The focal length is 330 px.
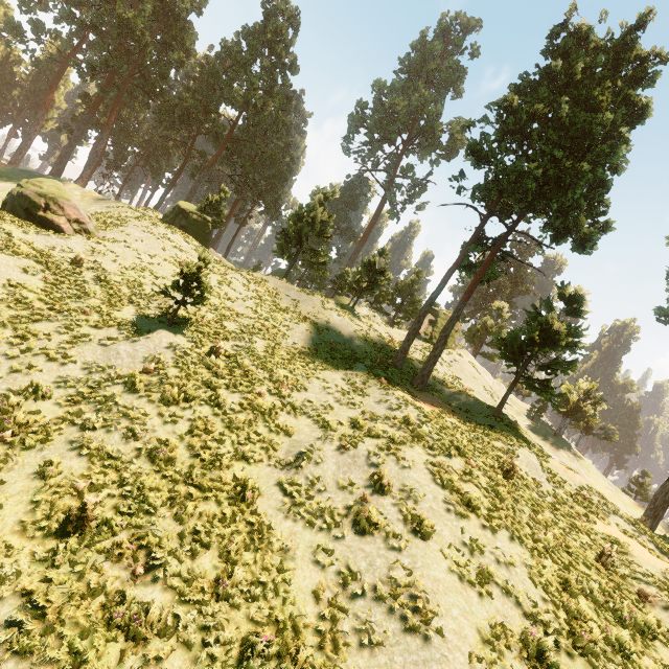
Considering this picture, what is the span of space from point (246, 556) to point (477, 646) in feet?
16.8

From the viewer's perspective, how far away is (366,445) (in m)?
11.4

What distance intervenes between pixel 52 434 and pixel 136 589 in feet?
18.1

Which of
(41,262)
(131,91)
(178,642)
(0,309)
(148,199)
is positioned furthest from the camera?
(148,199)

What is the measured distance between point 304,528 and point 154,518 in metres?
3.56

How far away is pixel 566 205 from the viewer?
17922 mm

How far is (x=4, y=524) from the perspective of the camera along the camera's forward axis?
685 cm

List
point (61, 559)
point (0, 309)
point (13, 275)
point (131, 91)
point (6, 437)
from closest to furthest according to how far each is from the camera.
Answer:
1. point (61, 559)
2. point (6, 437)
3. point (0, 309)
4. point (13, 275)
5. point (131, 91)

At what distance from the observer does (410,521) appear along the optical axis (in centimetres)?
887

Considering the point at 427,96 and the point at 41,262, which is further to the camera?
the point at 427,96

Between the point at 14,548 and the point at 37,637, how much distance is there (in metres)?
2.21

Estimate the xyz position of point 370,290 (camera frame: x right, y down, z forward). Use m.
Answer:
(3.22, -3.97, 29.91)

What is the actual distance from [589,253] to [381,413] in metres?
17.3

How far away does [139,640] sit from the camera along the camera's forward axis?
5.50 m

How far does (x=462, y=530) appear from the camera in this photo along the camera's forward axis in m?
9.15

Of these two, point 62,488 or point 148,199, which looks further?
point 148,199

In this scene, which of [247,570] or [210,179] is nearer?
[247,570]

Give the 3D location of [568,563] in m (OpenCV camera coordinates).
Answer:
(7.04, 6.92, 10.09)

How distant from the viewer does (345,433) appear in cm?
1183

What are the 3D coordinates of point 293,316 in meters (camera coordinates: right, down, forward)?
(-2.75, -1.22, 22.28)

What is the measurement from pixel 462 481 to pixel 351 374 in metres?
7.41

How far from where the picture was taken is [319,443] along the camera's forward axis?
11.3m

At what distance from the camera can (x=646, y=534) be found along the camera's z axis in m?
15.4
